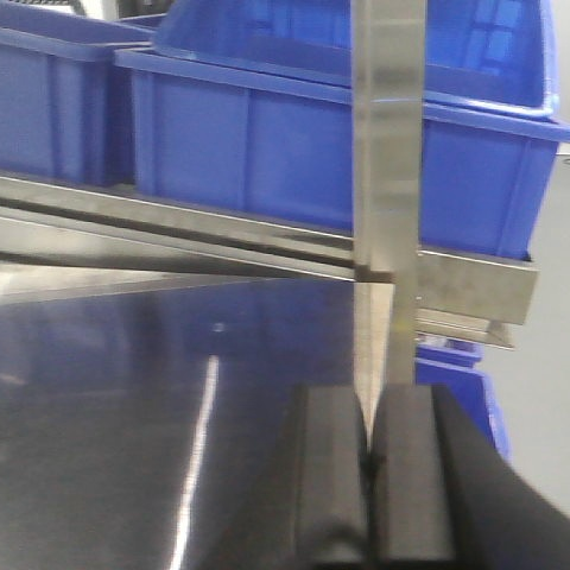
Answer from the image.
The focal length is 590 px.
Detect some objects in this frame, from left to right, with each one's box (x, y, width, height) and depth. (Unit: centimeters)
- blue plastic bin: [154, 0, 404, 118]; 86.7 cm
- metal post: [352, 0, 74, 384]; 49.3 cm
- blue plastic bin: [416, 359, 95, 101]; 101.8 cm

